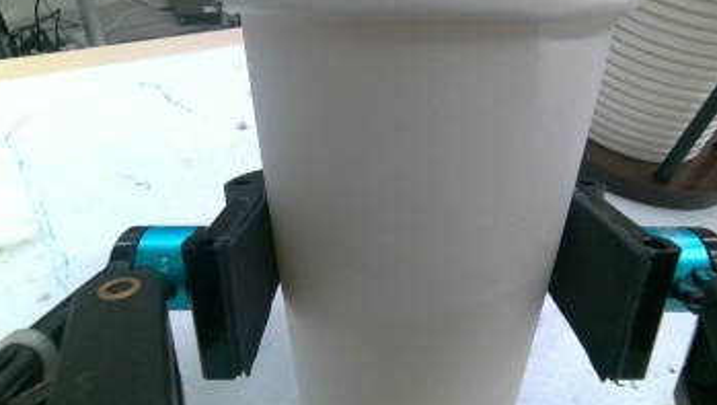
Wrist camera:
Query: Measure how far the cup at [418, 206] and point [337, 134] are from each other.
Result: 1.6 centimeters
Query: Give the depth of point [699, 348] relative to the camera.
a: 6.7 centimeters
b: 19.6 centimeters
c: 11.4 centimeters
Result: a: 6.7 centimeters
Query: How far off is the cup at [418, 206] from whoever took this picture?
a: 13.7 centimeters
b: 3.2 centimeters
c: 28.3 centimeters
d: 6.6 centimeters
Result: d: 6.6 centimeters
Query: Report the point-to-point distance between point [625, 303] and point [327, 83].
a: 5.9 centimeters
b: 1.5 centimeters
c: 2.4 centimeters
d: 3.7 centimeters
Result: a: 5.9 centimeters
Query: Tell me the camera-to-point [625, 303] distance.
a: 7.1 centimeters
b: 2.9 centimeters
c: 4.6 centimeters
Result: a: 7.1 centimeters
